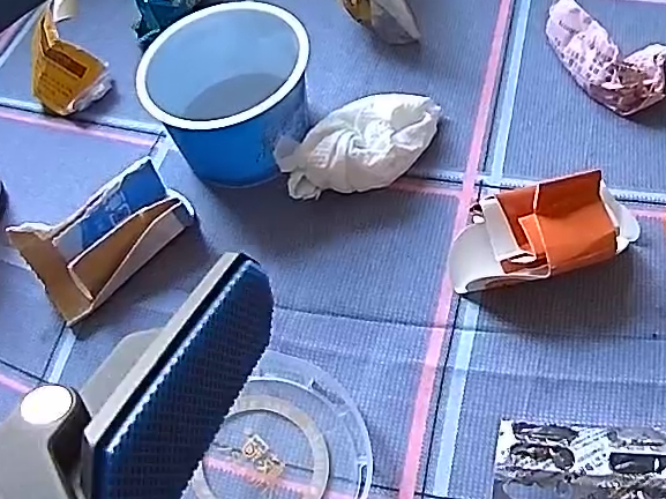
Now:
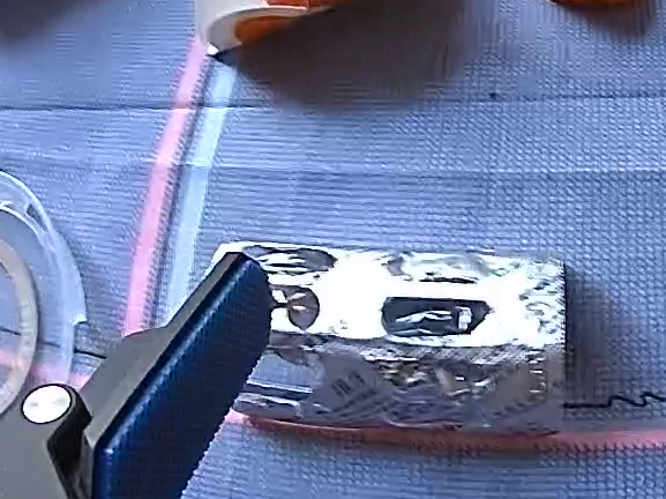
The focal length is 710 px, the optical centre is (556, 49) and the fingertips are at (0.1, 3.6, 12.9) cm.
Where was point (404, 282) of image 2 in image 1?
[619, 445]
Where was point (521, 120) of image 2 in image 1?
out of view
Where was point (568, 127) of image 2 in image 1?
out of view
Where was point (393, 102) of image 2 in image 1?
[590, 336]
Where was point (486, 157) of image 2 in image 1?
[651, 374]
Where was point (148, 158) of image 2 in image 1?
[417, 359]
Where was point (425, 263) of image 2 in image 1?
[629, 435]
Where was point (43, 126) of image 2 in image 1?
[319, 325]
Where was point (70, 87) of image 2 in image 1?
[340, 299]
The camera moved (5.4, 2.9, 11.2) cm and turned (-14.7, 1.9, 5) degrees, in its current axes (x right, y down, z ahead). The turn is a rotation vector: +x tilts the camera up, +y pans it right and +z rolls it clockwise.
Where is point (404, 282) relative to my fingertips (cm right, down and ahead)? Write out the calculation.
Same point in image 1: (619, 445)
Lens distortion: too large to triangulate
Estimated depth ≈ 13.3 cm
Right of the camera ≈ -3.0 cm
Down from the camera ≈ 4.6 cm
From the fingertips = (right, down, depth) − fingertips = (-3.0, 4.6, 13.3) − (0.1, 3.6, 12.9) = (-3.1, 1.0, 0.4) cm
If I closed now, would that point be between the fingertips? maybe
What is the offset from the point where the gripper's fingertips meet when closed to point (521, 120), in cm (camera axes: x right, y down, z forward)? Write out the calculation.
Same point in image 1: out of view, so can't triangulate
Estimated depth ≈ 17.8 cm
Right of the camera = (x − centre x) × depth ÷ focal length = (521 − 556) × 17.8 ÷ 710 = -0.9 cm
Down from the camera = (y − centre y) × depth ÷ focal length = (120 − 49) × 17.8 ÷ 710 = 1.8 cm
From the fingertips = (right, down, depth) − fingertips = (-0.9, 1.8, 17.8) − (0.1, 3.6, 12.9) = (-1.0, -1.8, 4.9) cm
If I closed now, would that point be between the fingertips? no
